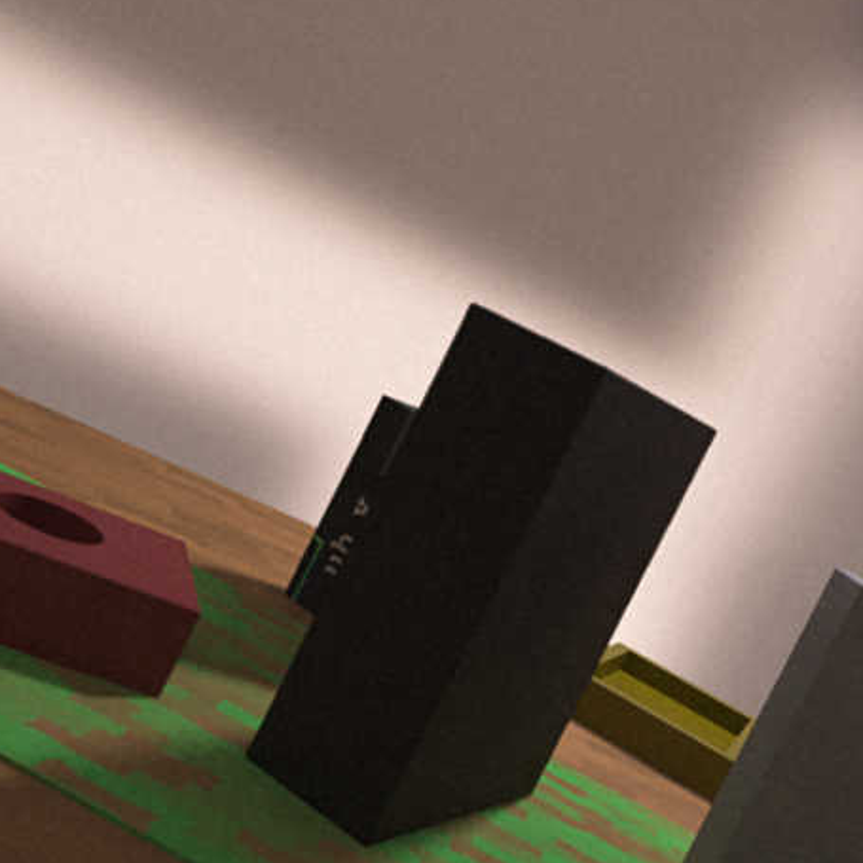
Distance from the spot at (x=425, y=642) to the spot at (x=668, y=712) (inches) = 12.9 in
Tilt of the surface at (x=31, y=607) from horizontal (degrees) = 90°
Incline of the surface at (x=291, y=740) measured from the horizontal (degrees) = 90°
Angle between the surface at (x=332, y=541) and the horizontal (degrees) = 90°
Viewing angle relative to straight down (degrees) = 85°
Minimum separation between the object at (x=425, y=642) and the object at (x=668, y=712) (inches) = 5.0 in
